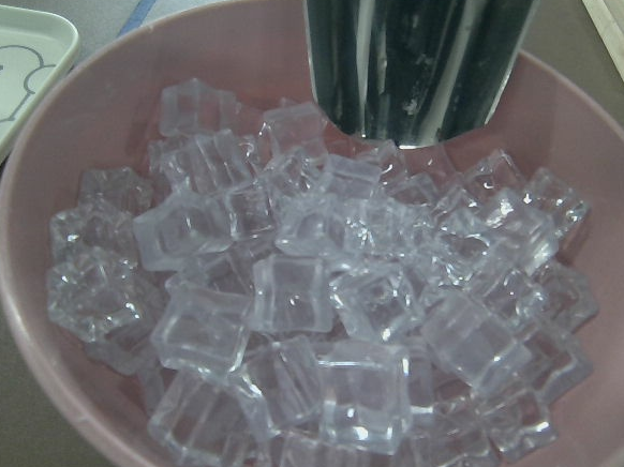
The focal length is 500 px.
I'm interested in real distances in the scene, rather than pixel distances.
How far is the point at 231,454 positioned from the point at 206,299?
0.157 feet

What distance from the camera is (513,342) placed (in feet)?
0.528

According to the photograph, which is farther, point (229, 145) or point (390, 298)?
point (229, 145)

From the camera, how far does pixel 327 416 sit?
0.140m

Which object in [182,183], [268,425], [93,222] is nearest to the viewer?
[268,425]

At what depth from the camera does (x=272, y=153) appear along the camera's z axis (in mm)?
206

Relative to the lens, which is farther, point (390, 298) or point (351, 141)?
point (351, 141)

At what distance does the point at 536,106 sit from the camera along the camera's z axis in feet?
0.654

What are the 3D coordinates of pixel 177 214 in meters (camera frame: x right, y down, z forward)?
(-0.047, -0.007, 0.177)

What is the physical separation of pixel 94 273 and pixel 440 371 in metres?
0.110

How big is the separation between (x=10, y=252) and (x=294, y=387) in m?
0.085

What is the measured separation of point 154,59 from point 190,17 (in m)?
0.021

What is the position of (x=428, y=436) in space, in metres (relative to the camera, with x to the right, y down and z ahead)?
(0.034, 0.060, 0.145)

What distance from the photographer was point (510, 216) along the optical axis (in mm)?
191

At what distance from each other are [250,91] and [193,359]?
0.124 metres

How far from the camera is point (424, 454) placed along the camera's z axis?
0.141 meters

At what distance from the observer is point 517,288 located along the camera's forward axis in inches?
6.88

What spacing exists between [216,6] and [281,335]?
0.427 ft

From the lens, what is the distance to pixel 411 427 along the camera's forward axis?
14.4 centimetres

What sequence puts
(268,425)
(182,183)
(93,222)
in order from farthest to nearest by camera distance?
(182,183)
(93,222)
(268,425)

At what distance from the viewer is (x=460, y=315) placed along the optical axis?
6.43 inches

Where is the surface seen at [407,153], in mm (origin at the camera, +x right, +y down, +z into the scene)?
(42, -35, 217)
